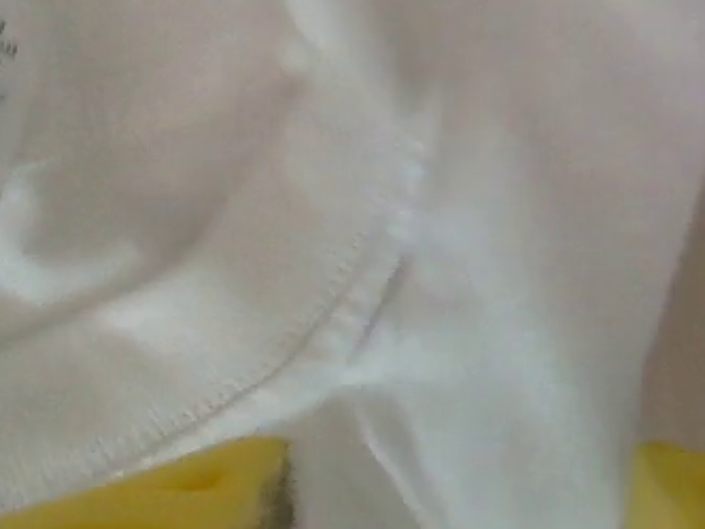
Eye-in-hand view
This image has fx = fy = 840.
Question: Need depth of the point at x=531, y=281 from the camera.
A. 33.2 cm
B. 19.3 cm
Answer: B.

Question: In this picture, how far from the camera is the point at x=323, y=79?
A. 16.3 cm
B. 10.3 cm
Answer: A.

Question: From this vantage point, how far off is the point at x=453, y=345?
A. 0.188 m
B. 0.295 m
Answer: A.

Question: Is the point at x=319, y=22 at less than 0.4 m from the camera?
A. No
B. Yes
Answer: B.

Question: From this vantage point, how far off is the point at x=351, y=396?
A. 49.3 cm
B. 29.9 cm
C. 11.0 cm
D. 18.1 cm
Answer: D.

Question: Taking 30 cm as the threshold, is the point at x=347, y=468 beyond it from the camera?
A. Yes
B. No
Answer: B.

